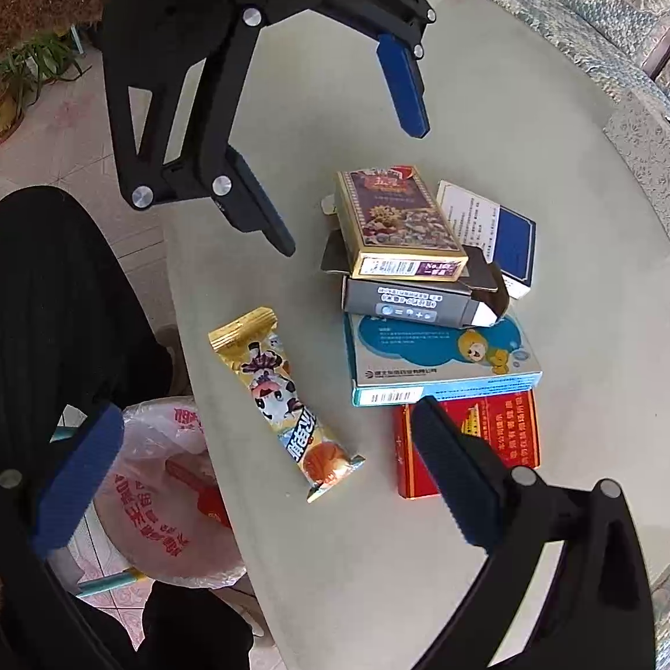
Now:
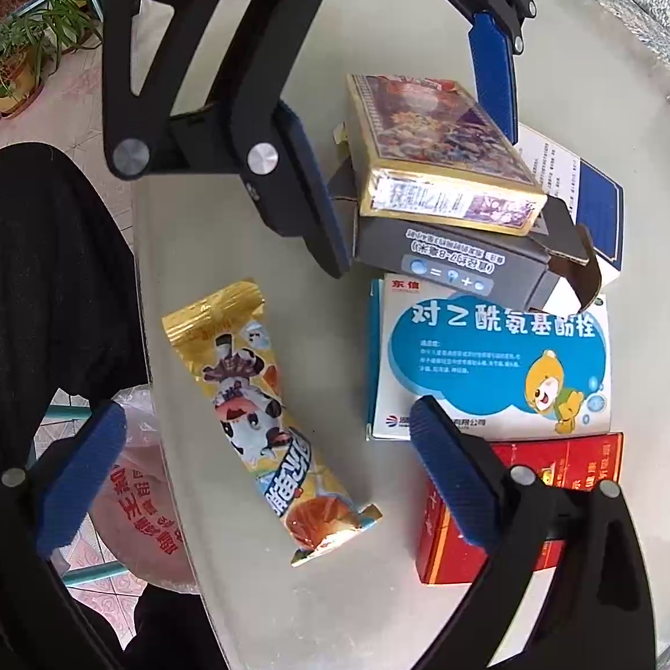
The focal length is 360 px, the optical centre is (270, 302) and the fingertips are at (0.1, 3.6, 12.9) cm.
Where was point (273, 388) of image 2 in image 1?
[288, 374]
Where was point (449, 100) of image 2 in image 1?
[407, 188]
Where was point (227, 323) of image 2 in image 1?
[255, 335]
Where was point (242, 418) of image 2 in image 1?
[271, 395]
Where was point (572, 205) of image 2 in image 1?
[490, 245]
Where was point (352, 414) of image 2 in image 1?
[340, 386]
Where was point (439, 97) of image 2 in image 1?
[400, 187]
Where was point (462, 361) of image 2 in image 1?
[408, 337]
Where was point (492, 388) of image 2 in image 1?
[435, 350]
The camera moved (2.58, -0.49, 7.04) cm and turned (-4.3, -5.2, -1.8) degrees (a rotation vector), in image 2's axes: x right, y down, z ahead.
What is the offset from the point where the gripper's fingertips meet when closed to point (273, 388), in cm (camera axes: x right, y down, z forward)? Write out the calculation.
Same point in image 1: (288, 374)
Lens distortion: small
Without the rotation = (288, 374) rotated by (4.3, 5.2, 1.8) degrees = (319, 348)
Shift in x = 319 - 273 = 46 px
Pixels from centre = 319 - 270 = 49 px
Depth = (focal length × move right - pixels from centre × move ahead) / shift = (360 × 2.58 - 49 × 7.04) / 46 = (928.8 - 344.96) / 46 = 583.84 / 46 = 12.7 cm
Right of the camera = (x - centre x) × depth / focal length = (273 - 270) × 12.7 / 360 = 0.1 cm
Down from the camera = (y - centre y) × depth / focal length = (388 - 302) × 12.7 / 360 = 3.0 cm
From the fingertips = (right, down, depth) - fingertips = (0.1, 3.0, 12.7) - (0.1, 3.6, 12.9) = (0.0, -0.6, -0.2) cm
Between the fingers? yes
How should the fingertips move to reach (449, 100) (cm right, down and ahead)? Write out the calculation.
Same point in image 1: (407, 188)
Lens distortion: too large to triangulate
Depth ≈ 11.2 cm
Right of the camera ≈ 7.1 cm
Down from the camera ≈ -8.0 cm
From the fingertips = (right, down, depth) - fingertips = (7.1, -8.0, 11.2) - (0.1, 3.6, 12.9) = (7.0, -11.6, -1.7) cm
Between the fingers? no
